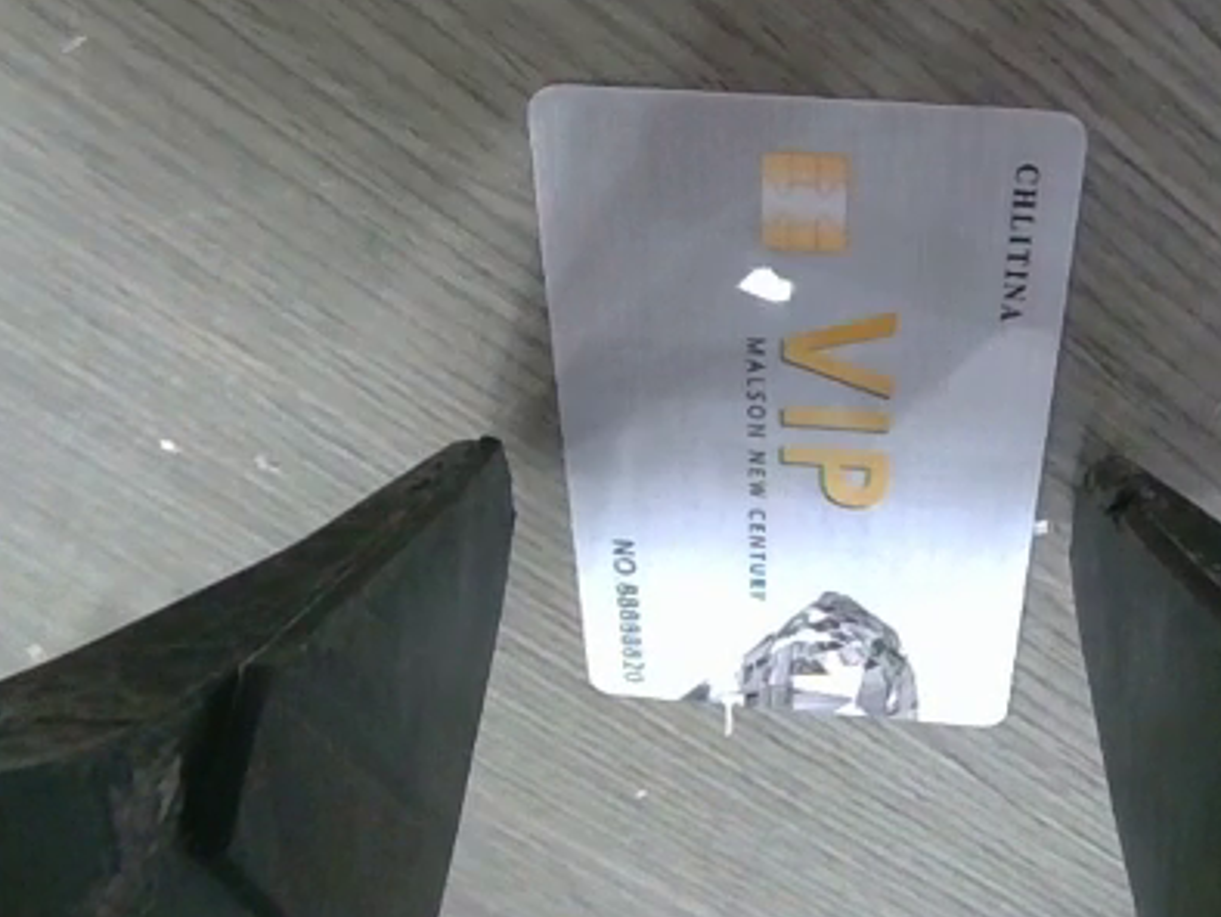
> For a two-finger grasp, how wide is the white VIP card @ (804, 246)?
5.3 centimetres
